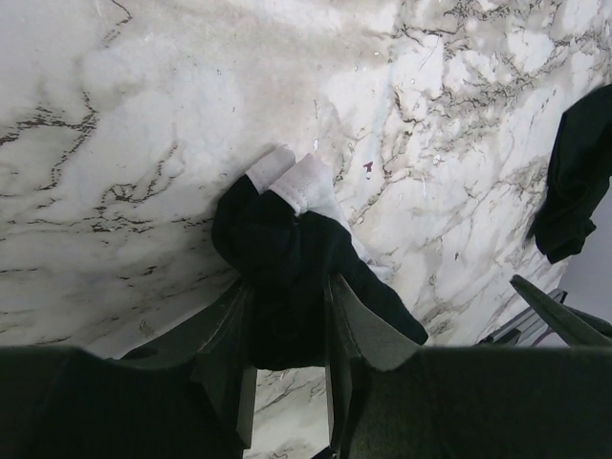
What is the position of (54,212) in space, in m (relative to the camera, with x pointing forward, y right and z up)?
(0.101, -0.069, 0.006)

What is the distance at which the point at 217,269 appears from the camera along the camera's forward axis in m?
0.146

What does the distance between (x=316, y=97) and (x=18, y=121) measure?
0.096 m

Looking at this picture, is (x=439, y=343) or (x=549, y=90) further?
(x=439, y=343)

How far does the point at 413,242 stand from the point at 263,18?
0.165m

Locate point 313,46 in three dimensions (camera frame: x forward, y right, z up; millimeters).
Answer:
(135, 1, 68)

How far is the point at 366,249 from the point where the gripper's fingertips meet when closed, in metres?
0.070

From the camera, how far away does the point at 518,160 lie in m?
0.308

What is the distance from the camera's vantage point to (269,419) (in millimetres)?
211

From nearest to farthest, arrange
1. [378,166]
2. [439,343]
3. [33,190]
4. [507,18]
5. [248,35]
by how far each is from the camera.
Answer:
[33,190] < [248,35] < [378,166] < [507,18] < [439,343]

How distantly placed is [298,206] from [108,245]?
0.063 meters

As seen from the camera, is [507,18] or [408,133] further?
[507,18]

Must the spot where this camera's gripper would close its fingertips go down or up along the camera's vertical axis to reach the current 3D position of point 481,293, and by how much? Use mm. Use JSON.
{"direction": "down", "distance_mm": 41}

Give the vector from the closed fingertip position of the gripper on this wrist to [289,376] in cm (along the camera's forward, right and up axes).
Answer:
(5.8, -0.4, -6.0)

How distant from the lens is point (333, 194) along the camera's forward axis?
149 millimetres

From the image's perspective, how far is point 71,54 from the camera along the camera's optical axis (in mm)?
90

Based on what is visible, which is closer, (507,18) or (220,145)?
(220,145)

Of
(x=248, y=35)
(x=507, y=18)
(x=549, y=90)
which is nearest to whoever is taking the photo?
(x=248, y=35)

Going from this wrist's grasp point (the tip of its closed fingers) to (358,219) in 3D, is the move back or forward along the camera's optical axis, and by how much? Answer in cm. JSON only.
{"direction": "forward", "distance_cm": 4.3}

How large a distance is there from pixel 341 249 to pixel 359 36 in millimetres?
84

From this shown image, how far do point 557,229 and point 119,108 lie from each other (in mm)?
415

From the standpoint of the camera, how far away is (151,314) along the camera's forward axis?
13.4cm

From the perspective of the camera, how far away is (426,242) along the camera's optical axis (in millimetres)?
254

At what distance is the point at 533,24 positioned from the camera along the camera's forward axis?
23.5 cm

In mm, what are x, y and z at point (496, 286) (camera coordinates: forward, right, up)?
(406, 205, -57)

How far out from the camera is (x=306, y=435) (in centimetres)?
24.8

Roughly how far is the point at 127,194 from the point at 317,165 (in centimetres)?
6.6
